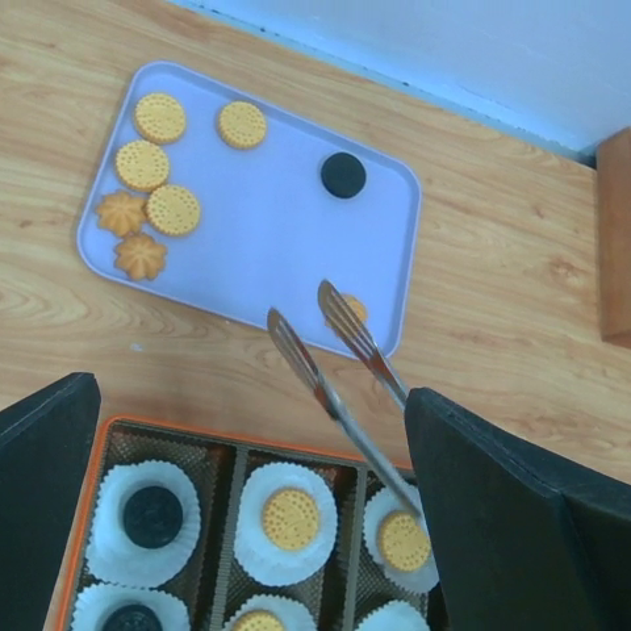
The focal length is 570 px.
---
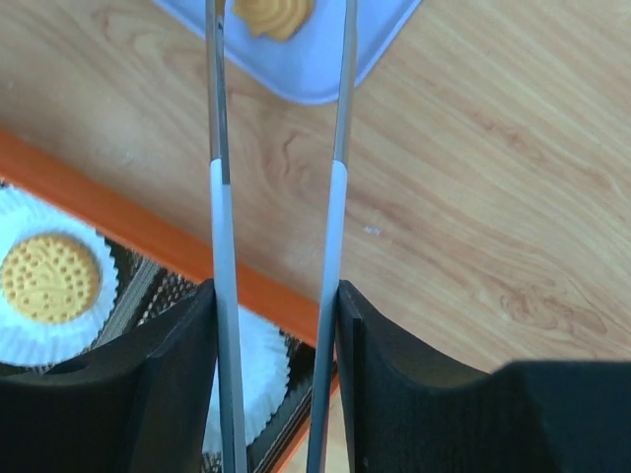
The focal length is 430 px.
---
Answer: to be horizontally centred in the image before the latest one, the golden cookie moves right.
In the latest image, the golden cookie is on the left.
